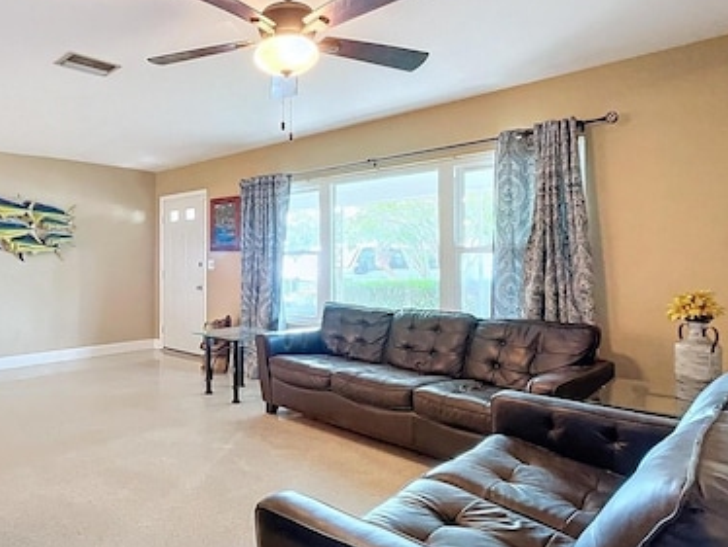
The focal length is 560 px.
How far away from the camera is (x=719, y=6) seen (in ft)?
10.2

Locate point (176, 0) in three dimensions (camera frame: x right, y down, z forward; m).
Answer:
(-0.89, -1.29, 2.48)

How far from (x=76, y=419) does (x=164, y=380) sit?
1413 mm

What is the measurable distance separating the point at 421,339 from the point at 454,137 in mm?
1635

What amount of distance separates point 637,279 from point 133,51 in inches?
134

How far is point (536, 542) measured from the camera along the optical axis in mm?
1764

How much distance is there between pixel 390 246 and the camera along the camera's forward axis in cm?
504

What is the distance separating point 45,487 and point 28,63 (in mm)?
2515

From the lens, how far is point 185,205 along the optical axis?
6.89 metres

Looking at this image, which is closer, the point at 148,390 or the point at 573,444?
the point at 573,444

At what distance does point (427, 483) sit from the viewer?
2055 mm

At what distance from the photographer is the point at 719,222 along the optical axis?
3593 millimetres

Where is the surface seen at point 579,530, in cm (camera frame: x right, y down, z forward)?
(62, 77, 186)

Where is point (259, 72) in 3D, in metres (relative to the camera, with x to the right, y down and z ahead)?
(-0.70, -1.33, 3.58)

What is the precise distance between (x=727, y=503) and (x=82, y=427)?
12.8 ft

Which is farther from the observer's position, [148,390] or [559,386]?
[148,390]

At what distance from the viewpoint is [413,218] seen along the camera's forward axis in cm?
488

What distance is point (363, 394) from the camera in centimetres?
376

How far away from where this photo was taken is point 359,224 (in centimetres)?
526

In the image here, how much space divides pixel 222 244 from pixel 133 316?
70.2 inches

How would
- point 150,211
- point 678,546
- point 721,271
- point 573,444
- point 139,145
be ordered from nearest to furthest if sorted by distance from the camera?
point 678,546 → point 573,444 → point 721,271 → point 139,145 → point 150,211

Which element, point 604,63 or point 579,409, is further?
point 604,63

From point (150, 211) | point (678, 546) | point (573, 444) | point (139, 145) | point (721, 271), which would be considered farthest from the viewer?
point (150, 211)
